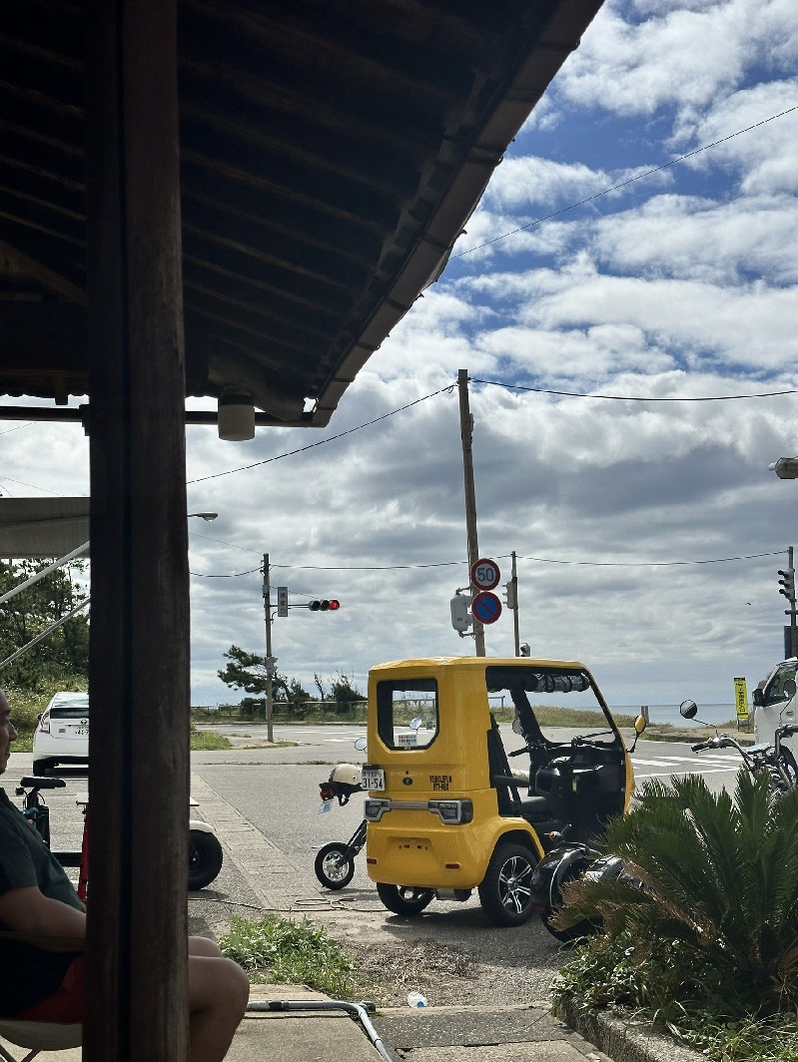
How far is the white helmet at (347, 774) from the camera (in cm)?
1119.5
